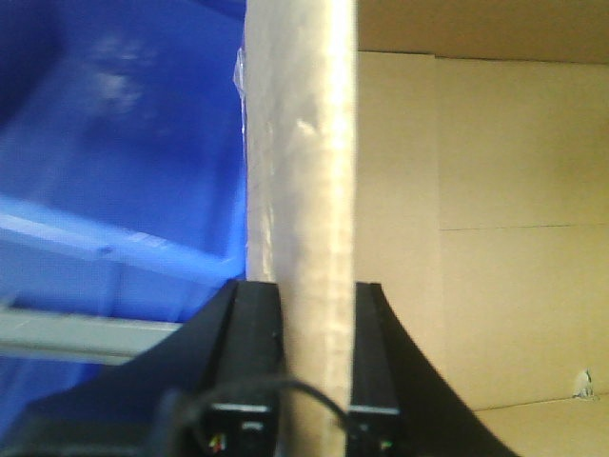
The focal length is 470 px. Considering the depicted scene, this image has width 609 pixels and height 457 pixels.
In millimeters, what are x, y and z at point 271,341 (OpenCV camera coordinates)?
(-4, 26, 90)

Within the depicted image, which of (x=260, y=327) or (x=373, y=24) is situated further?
(x=373, y=24)

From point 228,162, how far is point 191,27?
0.20 meters

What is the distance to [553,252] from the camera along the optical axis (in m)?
0.36

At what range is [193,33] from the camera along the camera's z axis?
2.272ft

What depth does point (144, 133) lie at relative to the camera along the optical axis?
0.68m

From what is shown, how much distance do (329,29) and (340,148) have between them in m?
0.02

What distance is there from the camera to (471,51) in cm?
35.1

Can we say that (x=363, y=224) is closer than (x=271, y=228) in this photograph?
No

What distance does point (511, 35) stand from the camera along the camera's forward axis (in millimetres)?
330

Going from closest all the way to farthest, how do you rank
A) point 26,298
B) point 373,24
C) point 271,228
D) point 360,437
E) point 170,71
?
point 360,437, point 271,228, point 373,24, point 26,298, point 170,71

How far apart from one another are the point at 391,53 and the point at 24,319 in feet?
1.40

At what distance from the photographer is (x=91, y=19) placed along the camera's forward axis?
68.4cm

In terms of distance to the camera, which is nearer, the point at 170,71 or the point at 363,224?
the point at 363,224

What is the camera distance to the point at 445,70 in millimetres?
354

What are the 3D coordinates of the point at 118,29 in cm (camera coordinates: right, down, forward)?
(-25.8, -26.4, 70.3)

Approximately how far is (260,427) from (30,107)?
68.6 centimetres

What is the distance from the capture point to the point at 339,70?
8.2 centimetres

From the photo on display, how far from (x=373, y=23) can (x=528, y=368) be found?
0.883ft

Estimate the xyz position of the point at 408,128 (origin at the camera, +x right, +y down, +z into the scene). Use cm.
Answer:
(8.4, -5.7, 34.3)

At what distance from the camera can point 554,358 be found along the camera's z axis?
1.149ft

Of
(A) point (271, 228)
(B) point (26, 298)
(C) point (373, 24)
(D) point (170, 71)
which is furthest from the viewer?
(D) point (170, 71)

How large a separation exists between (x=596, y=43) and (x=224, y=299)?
0.36 metres
